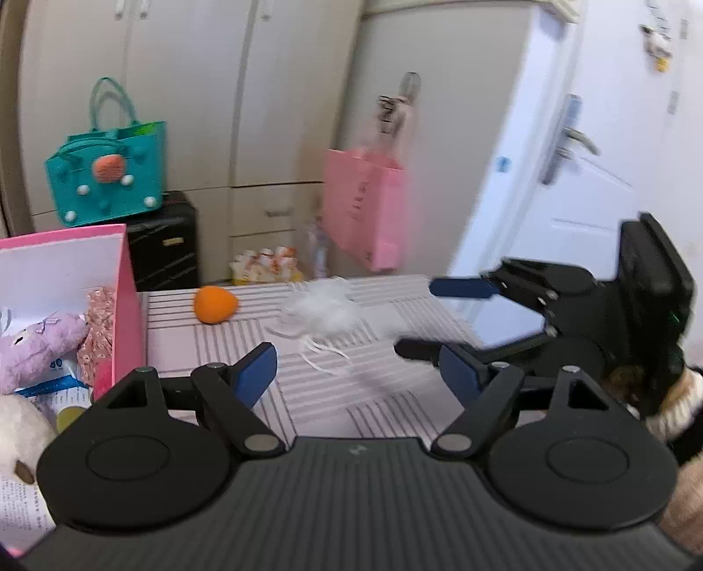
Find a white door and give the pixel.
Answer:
(585, 176)

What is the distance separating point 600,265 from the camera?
1032 millimetres

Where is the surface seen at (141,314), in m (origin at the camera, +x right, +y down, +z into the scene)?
(-0.241, 0.049, 0.313)

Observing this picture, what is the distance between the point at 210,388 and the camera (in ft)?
0.263

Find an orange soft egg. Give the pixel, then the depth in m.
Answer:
(215, 304), 0.323 m

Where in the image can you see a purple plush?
[31, 347]

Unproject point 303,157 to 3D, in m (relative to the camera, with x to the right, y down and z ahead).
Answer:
(-0.177, -0.392, 1.066)

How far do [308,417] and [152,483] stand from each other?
0.823ft

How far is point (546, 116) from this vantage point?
1.744 feet

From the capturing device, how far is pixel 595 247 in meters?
0.926

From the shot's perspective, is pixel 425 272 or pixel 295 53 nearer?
pixel 425 272

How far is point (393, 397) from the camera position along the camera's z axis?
0.314 metres

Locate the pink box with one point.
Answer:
[125,303]

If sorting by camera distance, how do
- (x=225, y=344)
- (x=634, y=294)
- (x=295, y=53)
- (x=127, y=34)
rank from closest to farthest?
(x=634, y=294) → (x=225, y=344) → (x=127, y=34) → (x=295, y=53)

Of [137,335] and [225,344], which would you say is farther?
[225,344]

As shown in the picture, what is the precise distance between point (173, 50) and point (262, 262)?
2.585 feet

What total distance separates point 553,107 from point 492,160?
19.8cm

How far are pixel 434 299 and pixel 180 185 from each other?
2.735 feet

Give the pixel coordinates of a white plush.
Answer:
[18,435]

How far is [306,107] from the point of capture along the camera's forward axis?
0.962 meters

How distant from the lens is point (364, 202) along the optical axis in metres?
0.834

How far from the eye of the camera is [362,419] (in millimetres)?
284
